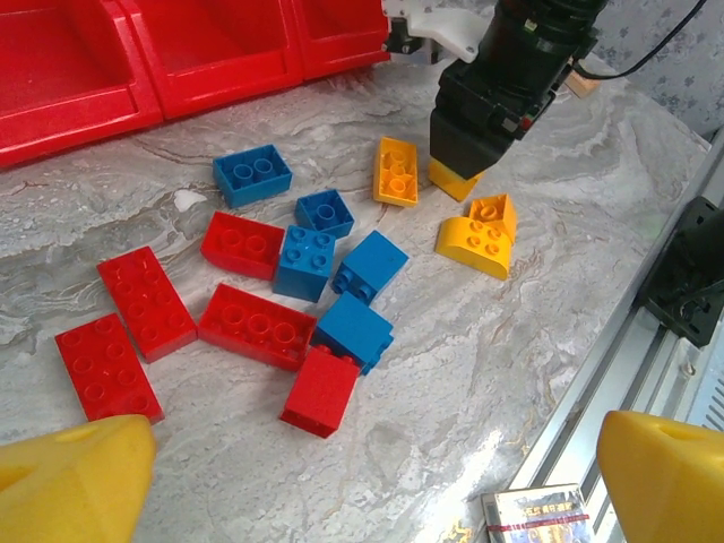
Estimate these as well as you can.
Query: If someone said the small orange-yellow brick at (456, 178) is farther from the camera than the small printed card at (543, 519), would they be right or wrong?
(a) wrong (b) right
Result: (b)
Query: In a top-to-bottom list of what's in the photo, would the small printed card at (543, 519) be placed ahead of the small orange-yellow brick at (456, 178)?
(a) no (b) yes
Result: (a)
